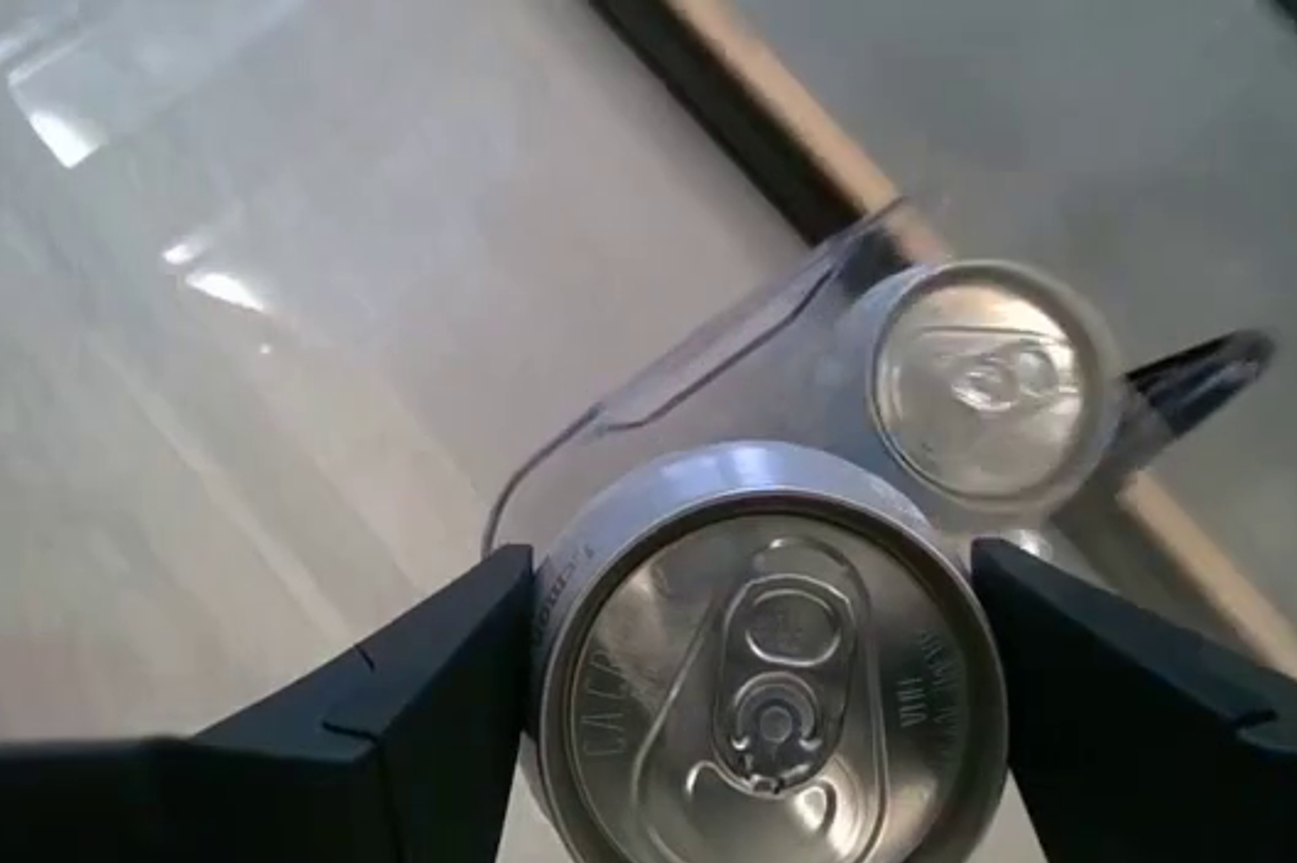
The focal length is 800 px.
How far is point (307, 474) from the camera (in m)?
0.285
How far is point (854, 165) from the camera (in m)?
0.307
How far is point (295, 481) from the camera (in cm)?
28.4
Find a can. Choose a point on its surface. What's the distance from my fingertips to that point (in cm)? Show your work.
Where the fingertips would meet: pixel (759, 577), depth ≈ 10.9 cm
Can: pixel (768, 744), depth ≈ 9.0 cm
Ahead = object depth - fingertip depth = 9.0 - 10.9 = -1.9 cm
Right of the fingertips ≈ -0.1 cm
Down from the fingertips ≈ 1.6 cm
Total distance = sqrt(ahead^2 + right^2 + down^2) = sqrt((-1.9)^2 + (-0.1)^2 + 1.6^2) = 2.5 cm
